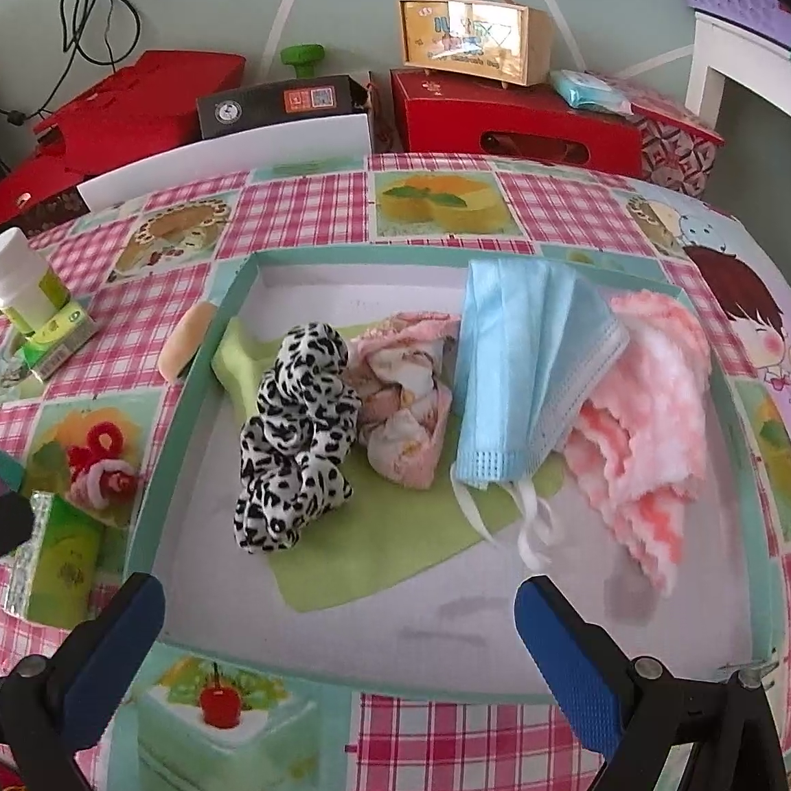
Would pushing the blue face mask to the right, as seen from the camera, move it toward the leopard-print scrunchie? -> no
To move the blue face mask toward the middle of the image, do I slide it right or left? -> left
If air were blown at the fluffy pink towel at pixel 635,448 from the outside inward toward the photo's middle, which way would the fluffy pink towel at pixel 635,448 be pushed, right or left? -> left
